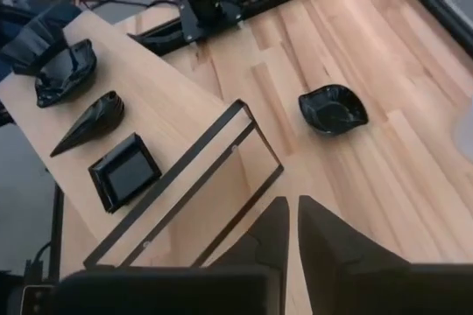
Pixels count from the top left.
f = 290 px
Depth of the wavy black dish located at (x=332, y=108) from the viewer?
The distance between the lens and the wavy black dish located at (x=332, y=108) is 41cm.

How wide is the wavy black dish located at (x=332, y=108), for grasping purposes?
The wavy black dish located at (x=332, y=108) has a width of 8cm.

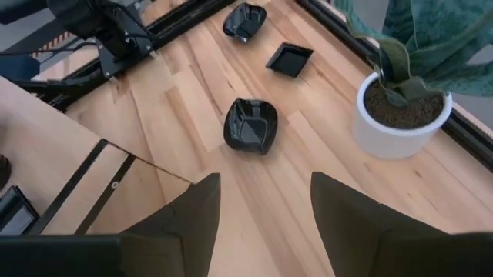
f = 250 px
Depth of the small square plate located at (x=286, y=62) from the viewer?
The distance between the lens and the small square plate located at (x=286, y=62) is 44cm.

